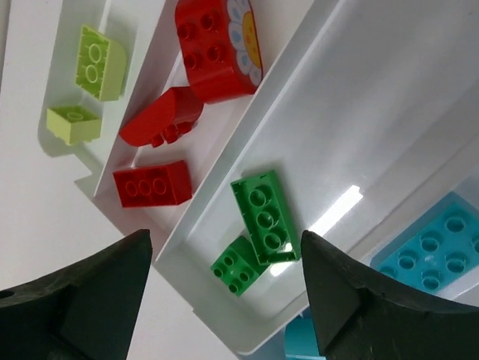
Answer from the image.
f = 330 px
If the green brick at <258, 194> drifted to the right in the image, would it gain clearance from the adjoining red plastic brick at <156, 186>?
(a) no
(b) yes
b
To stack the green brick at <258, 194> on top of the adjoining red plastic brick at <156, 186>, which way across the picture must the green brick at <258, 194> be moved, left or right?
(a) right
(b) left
b
